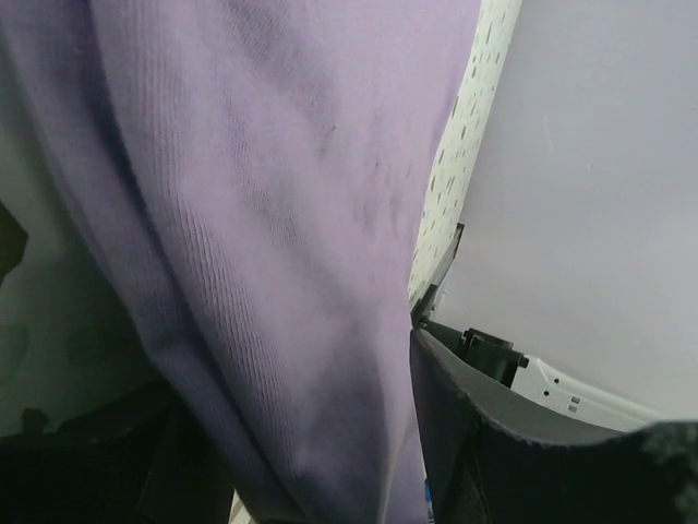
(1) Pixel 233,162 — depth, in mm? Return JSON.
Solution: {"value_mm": 84}
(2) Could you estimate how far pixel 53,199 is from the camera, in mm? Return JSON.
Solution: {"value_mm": 76}
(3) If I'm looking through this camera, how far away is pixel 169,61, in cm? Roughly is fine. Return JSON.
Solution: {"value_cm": 7}
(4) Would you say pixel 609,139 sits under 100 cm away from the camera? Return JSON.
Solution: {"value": true}
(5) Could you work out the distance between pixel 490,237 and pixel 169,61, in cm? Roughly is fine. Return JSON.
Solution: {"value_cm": 77}
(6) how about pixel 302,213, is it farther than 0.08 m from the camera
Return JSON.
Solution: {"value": true}
